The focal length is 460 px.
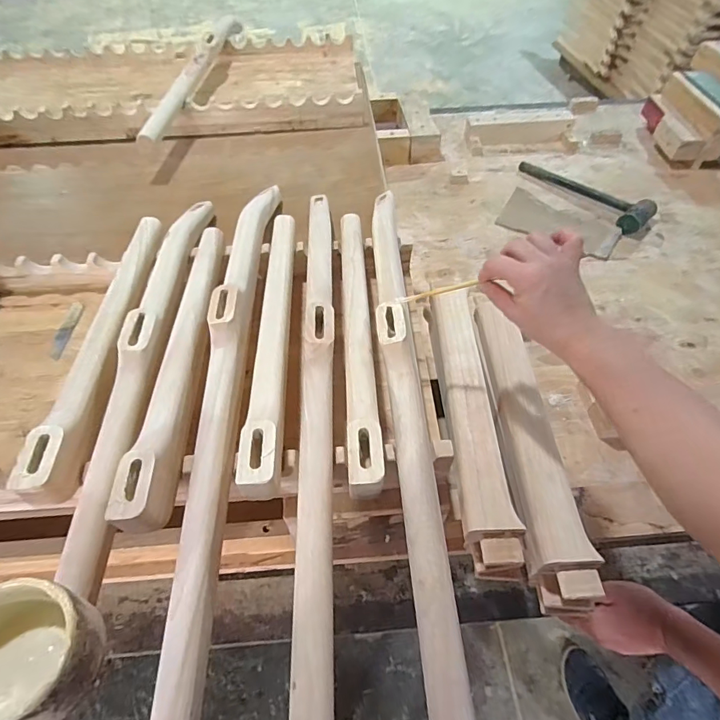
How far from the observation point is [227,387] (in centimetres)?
47.6

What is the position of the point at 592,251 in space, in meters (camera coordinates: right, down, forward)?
(0.491, -0.230, 0.964)

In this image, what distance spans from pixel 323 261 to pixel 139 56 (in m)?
0.987

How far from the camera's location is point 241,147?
37.27 inches

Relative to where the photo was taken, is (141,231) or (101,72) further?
(101,72)

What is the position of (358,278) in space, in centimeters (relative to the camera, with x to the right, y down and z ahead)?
(-0.3, -10.2, 57.3)

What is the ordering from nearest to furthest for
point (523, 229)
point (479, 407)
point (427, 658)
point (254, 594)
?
point (427, 658)
point (479, 407)
point (254, 594)
point (523, 229)

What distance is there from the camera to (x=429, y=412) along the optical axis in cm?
53.7

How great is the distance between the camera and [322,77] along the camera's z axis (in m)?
1.119

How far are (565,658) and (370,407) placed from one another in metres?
1.122

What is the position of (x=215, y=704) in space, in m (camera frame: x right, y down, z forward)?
(-0.349, 0.836, 1.105)

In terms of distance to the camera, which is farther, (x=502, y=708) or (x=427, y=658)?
(x=502, y=708)

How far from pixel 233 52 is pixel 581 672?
1.757m

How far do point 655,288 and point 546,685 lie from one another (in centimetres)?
97.0

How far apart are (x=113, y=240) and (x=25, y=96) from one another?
0.619m

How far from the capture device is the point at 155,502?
40.2 cm

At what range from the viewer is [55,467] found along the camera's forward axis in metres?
0.413

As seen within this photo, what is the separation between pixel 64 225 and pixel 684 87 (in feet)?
4.635

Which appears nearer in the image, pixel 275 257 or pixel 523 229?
pixel 275 257

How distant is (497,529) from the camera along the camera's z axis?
46.0cm

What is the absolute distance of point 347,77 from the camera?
1.112m

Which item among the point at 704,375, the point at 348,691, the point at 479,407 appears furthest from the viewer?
the point at 348,691

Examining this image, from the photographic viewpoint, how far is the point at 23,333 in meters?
0.627
